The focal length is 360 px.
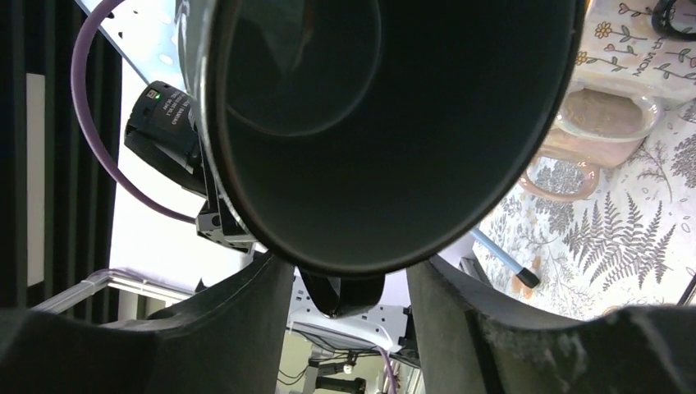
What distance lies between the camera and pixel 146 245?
1031mm

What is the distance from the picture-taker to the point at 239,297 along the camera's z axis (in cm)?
8.4

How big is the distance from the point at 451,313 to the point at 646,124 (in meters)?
0.342

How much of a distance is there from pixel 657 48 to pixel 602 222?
18.1 cm

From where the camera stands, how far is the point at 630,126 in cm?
31.5

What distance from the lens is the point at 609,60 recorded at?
0.899ft

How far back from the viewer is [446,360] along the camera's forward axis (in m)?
0.078

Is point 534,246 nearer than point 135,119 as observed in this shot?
No

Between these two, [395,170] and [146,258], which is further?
[146,258]

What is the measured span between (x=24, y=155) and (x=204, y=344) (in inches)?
88.10

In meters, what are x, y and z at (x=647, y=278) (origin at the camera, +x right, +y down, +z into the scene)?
(0.251, 0.066, 0.297)

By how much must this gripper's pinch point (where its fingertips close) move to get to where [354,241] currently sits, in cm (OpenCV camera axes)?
(0.2, -0.8, -5.8)

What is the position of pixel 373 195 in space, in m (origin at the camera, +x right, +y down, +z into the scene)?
(0.007, -0.002, 0.110)

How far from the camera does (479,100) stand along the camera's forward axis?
0.102m

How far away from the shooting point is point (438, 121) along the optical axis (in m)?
0.113

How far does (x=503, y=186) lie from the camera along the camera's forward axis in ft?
0.293

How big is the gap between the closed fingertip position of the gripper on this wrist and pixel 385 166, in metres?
0.045

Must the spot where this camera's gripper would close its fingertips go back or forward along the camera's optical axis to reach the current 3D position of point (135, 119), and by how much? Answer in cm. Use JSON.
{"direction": "forward", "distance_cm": 9.6}

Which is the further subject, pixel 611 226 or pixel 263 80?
pixel 611 226

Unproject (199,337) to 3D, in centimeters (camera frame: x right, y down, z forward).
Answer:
(-2.4, 2.2, 5.6)

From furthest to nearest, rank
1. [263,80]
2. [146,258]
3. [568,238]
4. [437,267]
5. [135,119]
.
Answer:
[146,258], [568,238], [135,119], [263,80], [437,267]

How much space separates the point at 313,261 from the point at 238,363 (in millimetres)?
25

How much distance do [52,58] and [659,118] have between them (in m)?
2.360

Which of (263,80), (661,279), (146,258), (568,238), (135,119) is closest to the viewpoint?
(263,80)

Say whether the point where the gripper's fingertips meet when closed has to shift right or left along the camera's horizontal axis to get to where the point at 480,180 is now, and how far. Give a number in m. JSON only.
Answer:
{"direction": "right", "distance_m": 0.035}

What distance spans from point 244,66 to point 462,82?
7.6 cm

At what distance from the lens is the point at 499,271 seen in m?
0.613
